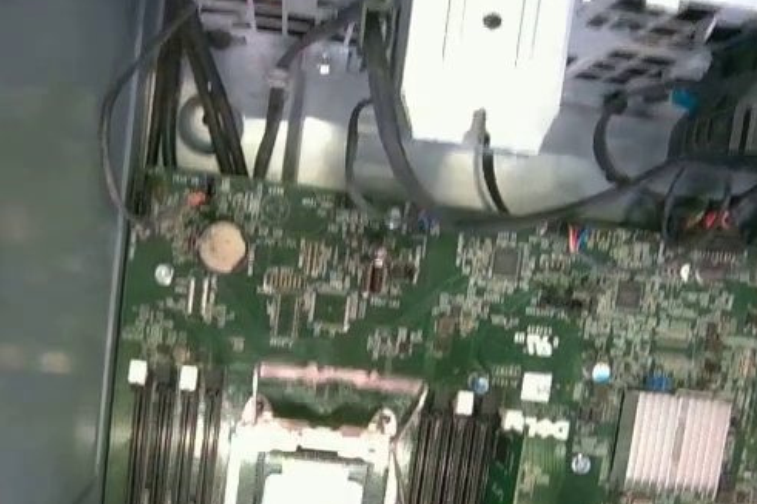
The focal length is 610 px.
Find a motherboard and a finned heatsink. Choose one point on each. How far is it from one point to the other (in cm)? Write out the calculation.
Motherboard: at (551, 399), depth: about 27.6 cm
Finned heatsink: at (674, 433), depth: about 27.0 cm
Offset in the image plane: about 5.5 cm
Depth offset = 27.6 - 27.0 = 0.6 cm
Straight-line distance = sqrt(offset in the image plane^2 + depth offset^2) = sqrt(5.5^2 + 0.6^2) = 5.5 cm
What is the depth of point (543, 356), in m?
0.275
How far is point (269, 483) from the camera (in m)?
0.266
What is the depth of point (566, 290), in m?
0.272
